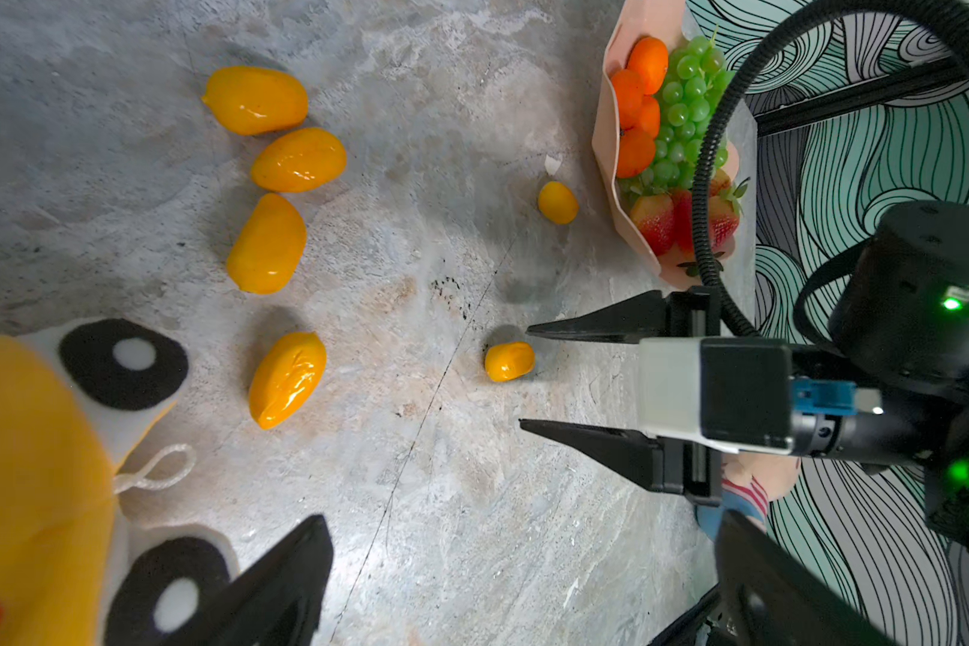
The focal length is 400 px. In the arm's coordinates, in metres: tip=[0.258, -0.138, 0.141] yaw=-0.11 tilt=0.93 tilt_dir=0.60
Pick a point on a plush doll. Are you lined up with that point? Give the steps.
Plush doll: at (68, 579)
Spot straight below the gripper: (313, 436)
Gap right in the image ≈ -0.073 m
Gap up in the image ≈ -0.007 m
Image right, in the arm's axes = (cos(yaw), sin(yaw)) = (cos(-0.11), sin(-0.11)) = (0.994, -0.110)
Image up, in the arm's axes = (-sin(yaw), cos(yaw)) = (0.110, 0.994)
Move = gap right × image right + gap up × image up = -0.073 × (0.994, -0.110) + (-0.007) × (0.110, 0.994) = (-0.073, 0.001) m
Target = tip + move = (0.258, -0.138) + (-0.073, 0.001) = (0.185, -0.137) m
Length of the move = √((-0.073)² + 0.001²) = 0.073 m
Lined up (within 0.02 m)? 0.073 ≥ 0.02, so no
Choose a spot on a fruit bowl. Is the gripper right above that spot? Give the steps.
Fruit bowl: at (651, 14)
Spot straight below the gripper: (313, 436)
Gap right in the image ≈ 0.238 m
Gap up in the image ≈ 0.299 m
Image right, in the arm's axes = (cos(yaw), sin(yaw)) = (cos(-0.11), sin(-0.11)) = (0.994, -0.110)
Image up, in the arm's axes = (-sin(yaw), cos(yaw)) = (0.110, 0.994)
Move = gap right × image right + gap up × image up = 0.238 × (0.994, -0.110) + 0.299 × (0.110, 0.994) = (0.269, 0.271) m
Target = tip + move = (0.258, -0.138) + (0.269, 0.271) = (0.527, 0.133) m
Length of the move = √(0.269² + 0.271²) = 0.382 m
Lined up (within 0.02 m)? 0.382 ≥ 0.02, so no
